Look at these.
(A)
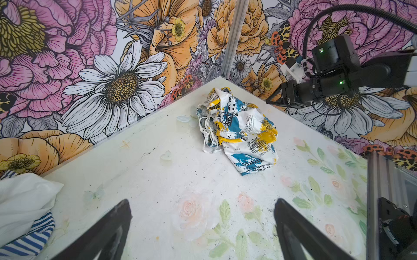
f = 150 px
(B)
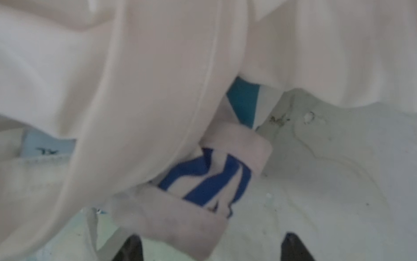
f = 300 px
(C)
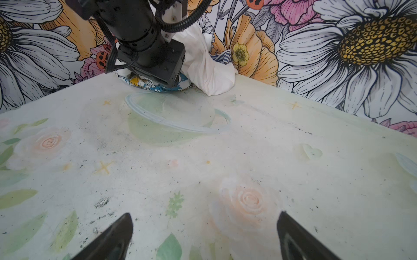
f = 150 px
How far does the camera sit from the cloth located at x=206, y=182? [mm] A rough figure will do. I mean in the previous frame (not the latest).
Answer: ~87 millimetres
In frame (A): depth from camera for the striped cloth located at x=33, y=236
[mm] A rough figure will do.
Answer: ~285 millimetres
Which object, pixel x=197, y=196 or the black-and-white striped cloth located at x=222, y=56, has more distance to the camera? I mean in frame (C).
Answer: the black-and-white striped cloth located at x=222, y=56
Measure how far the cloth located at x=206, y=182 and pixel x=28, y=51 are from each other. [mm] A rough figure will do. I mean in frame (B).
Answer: ~53 millimetres
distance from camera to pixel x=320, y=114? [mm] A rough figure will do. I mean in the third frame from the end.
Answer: ~653 millimetres
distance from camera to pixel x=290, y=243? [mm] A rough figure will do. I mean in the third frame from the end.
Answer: ~81 millimetres
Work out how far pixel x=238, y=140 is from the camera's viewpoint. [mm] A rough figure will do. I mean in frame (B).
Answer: ~97 millimetres
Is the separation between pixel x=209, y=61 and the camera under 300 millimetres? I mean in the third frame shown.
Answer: no
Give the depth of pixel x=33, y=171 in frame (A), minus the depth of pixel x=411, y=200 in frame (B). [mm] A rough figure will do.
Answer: 250 millimetres
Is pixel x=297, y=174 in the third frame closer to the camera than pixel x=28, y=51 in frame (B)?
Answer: no
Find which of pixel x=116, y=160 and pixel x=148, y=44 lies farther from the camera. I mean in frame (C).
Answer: pixel x=116, y=160
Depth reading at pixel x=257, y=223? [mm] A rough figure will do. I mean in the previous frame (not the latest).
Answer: ~144 millimetres
